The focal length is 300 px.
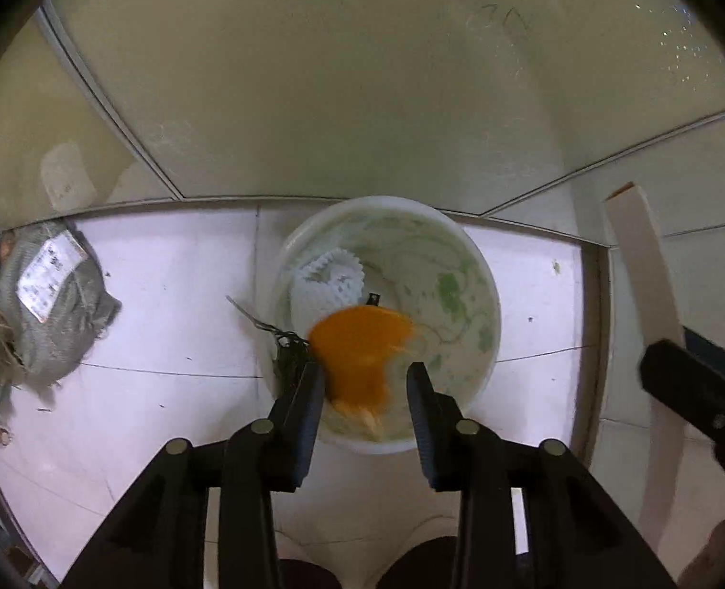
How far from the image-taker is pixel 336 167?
0.780 feet

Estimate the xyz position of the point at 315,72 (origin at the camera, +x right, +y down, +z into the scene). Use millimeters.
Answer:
(-25, -115, 120)

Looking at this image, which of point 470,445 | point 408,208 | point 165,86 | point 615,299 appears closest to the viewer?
point 470,445

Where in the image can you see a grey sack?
[51,306]

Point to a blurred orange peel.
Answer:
(362, 349)

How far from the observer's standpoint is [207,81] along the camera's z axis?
0.111m

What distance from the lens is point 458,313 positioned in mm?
255

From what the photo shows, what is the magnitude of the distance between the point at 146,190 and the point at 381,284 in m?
0.283

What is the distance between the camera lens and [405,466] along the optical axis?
1.153 feet

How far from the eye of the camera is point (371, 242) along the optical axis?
10.91 inches

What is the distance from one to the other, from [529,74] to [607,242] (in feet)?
1.576

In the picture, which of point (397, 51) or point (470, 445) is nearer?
point (470, 445)

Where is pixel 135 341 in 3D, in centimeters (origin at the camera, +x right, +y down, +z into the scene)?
(-28.8, 5.7, 28.7)

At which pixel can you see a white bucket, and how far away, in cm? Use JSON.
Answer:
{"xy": [482, 296], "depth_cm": 22.1}

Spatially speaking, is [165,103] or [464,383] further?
[464,383]

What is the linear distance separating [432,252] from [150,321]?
1.097 ft

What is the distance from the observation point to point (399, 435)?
0.621ft

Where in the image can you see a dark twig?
(257, 320)

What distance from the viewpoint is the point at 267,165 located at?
0.224 m

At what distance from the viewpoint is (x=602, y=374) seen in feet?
1.448

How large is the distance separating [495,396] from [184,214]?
0.502 metres
